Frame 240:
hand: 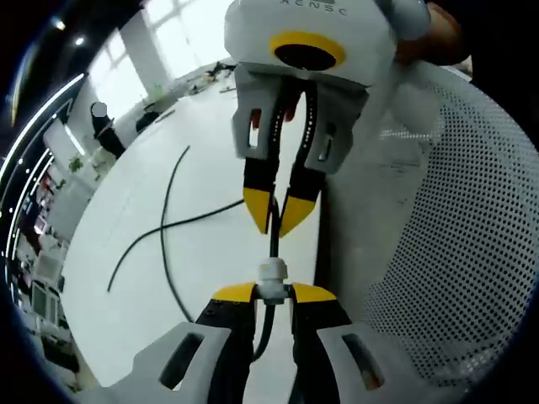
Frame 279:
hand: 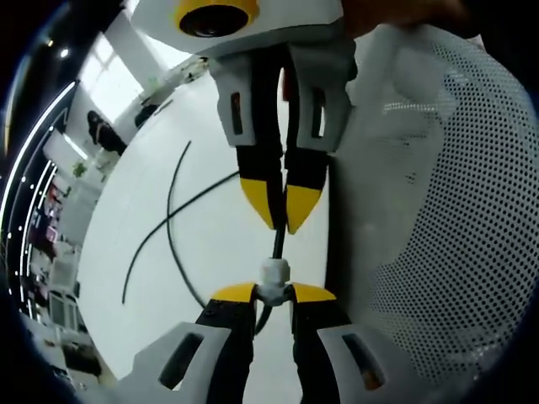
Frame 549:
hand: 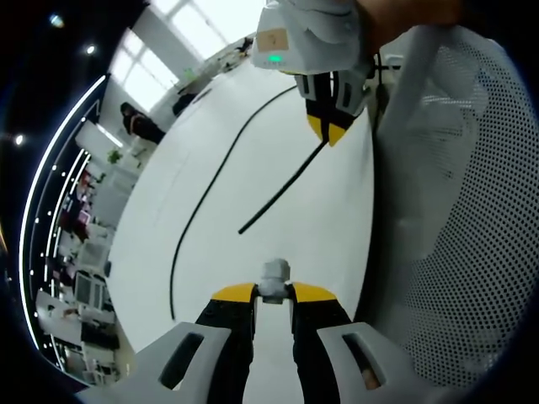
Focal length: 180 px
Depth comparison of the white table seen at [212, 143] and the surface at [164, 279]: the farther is the white table seen at [212, 143].
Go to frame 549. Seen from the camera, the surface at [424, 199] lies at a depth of 0.166 m.
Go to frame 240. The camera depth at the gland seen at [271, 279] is 0.109 m.
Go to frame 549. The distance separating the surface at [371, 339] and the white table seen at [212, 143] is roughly 0.577 m.
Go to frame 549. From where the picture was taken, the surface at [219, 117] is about 0.598 m away.
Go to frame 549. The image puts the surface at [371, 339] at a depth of 0.043 m.
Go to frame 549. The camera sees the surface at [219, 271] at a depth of 0.285 m.
